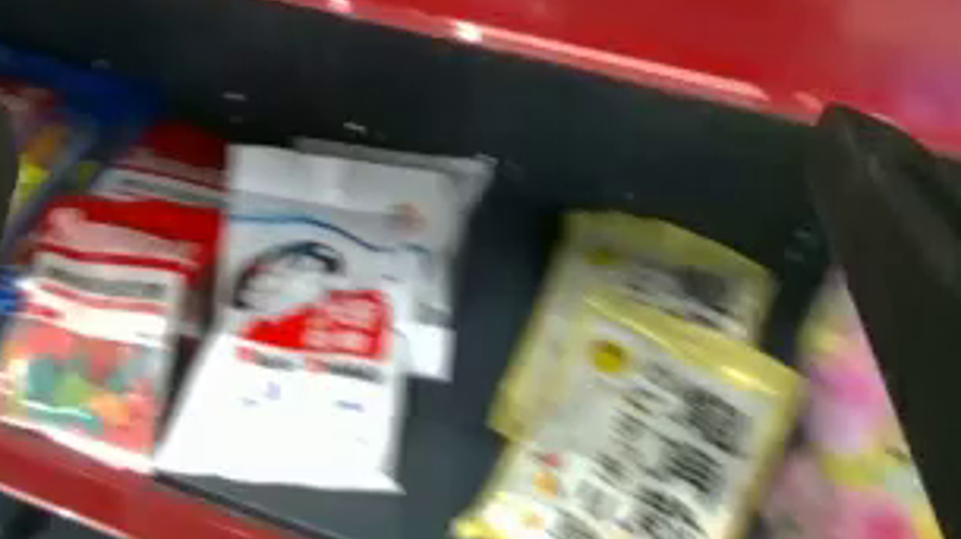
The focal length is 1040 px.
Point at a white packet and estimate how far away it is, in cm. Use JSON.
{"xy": [291, 401], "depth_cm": 61.7}
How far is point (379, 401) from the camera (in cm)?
61.2
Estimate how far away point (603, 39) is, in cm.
25.3
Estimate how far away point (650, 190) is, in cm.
70.8
